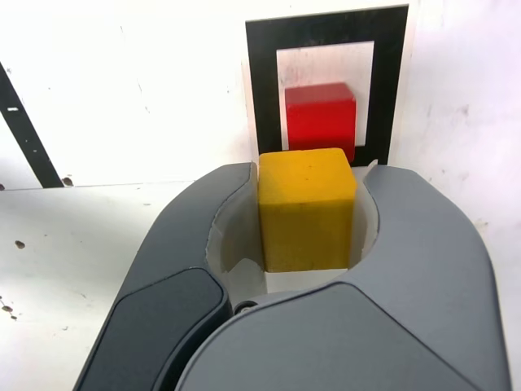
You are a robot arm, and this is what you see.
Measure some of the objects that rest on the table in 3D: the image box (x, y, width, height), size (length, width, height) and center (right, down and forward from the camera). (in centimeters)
- red cube: [285, 83, 72, 79]; [4.1, 4.0, 3.5]; [3.8, -5.0, 20.9] cm

